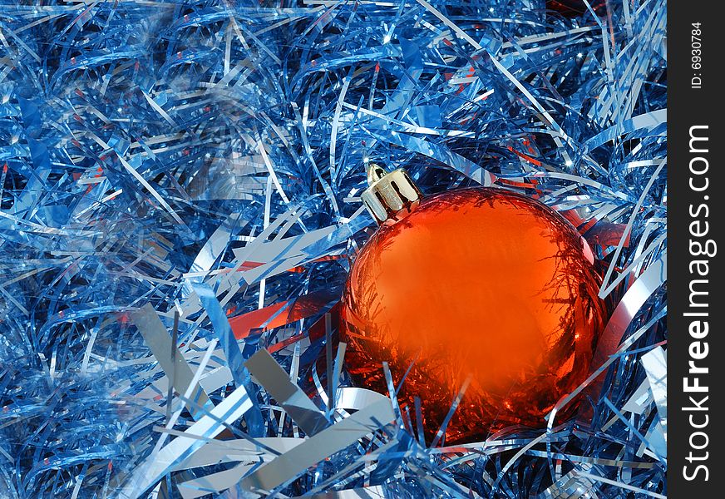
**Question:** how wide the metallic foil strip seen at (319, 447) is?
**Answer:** 0.005 m

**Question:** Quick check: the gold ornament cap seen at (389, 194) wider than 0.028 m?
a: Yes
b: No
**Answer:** b: No

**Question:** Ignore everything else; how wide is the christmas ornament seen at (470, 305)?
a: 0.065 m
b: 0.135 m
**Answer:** a: 0.065 m

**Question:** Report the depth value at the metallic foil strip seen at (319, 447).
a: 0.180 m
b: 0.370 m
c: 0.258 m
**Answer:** c: 0.258 m

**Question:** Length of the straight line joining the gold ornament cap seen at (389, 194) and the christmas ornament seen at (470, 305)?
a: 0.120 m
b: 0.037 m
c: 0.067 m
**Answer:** b: 0.037 m

